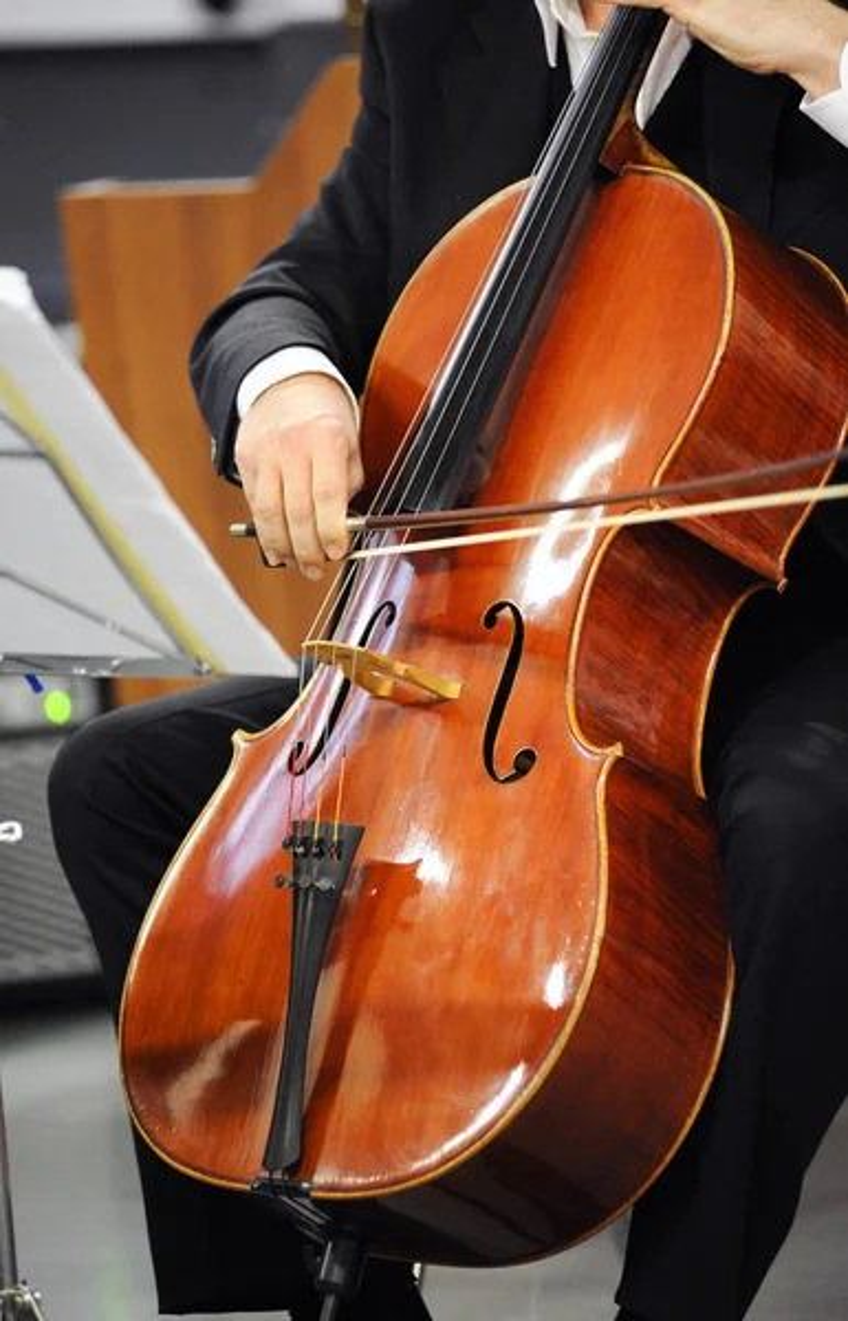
The estimated depth of the white shirt cuff at (285,373) from the camera is 7 feet.
From where the picture was taken, pixel (100,549) is about 6 feet away.
The camera sees pixel (426,472) at a depth of 6 feet.
In camera coordinates, pixel (787,274) has a depth of 6 feet.
